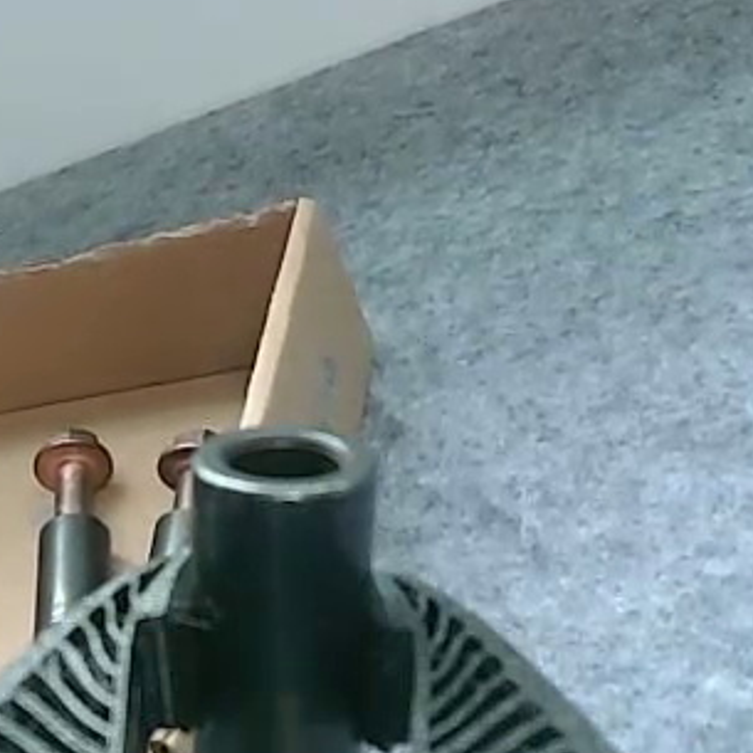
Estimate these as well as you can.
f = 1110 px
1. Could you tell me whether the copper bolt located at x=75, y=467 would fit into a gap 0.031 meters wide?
yes
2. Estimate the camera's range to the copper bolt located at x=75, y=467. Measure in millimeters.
about 298 millimeters
